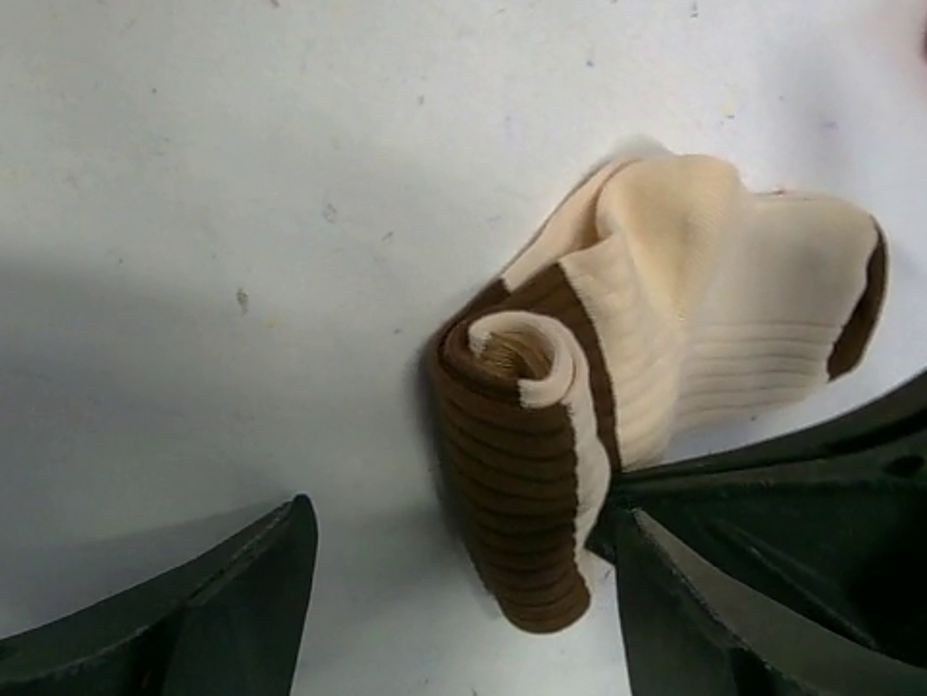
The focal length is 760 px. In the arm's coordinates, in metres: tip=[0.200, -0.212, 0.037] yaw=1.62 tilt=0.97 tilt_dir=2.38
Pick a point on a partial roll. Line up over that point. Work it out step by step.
Partial roll: pixel (527, 446)
Where the gripper would land: (376, 487)
Offset right in the image ≈ 0.017 m
Offset up in the image ≈ 0.012 m
Image right, in the arm's axes = (cos(yaw), sin(yaw)) = (cos(1.62), sin(1.62)) = (-0.049, 0.999)
Image up, in the arm's axes = (-sin(yaw), cos(yaw)) = (-0.999, -0.049)
Move = offset right × image right + offset up × image up = 0.017 × (-0.049, 0.999) + 0.012 × (-0.999, -0.049) = (-0.013, 0.016) m
Goal = tip + move = (0.200, -0.212) + (-0.013, 0.016) = (0.187, -0.196) m
Distance to move = √((-0.013)² + 0.016²) = 0.021 m
Lined up already (within 0.02 m)? 0.021 ≥ 0.02, so no
